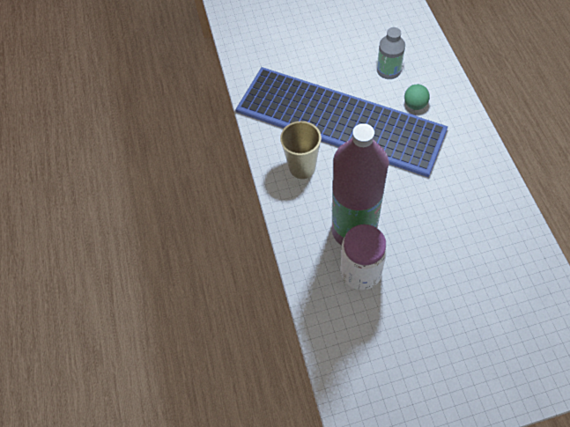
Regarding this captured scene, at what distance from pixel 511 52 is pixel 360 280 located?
6.205 feet

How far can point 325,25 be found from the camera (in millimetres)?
1348

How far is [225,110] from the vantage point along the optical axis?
7.851 ft

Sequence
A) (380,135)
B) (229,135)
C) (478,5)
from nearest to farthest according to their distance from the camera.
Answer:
(380,135) < (229,135) < (478,5)

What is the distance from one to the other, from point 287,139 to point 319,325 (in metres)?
0.361

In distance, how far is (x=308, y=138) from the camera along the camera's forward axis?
3.673 ft

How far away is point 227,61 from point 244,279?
925 millimetres

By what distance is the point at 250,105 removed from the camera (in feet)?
4.035

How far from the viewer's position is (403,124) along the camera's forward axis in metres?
1.178

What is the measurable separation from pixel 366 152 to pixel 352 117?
379mm

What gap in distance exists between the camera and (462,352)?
965mm

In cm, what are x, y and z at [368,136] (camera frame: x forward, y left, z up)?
(81.3, -12.0, 11.0)

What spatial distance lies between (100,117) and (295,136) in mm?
1535

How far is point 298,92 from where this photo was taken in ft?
4.049

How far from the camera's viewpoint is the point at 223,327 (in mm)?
1952

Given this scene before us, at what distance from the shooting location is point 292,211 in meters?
1.117

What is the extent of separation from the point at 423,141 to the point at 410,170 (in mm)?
71

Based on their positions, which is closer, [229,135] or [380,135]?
[380,135]

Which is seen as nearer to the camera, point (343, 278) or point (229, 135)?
point (343, 278)

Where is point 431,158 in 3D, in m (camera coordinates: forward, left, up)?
(1.138, -0.296, 0.110)

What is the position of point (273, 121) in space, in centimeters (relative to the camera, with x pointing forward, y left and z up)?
(120.6, 2.4, 19.5)

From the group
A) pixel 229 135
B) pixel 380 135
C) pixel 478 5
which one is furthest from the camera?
pixel 478 5
